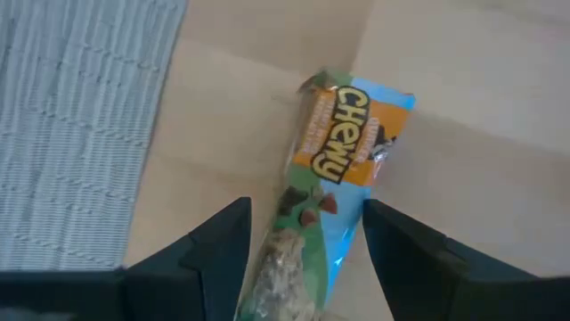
Could you work out how far sideways the hand needs to shift to line up with the green-and-blue wrapped granola bar at 334,193 (m)? Count right as positive. 0.007
Vertically, in the tool's frame, how far is it from the tool tip's line to the green-and-blue wrapped granola bar at 334,193 (m)? Positive means down. -0.009
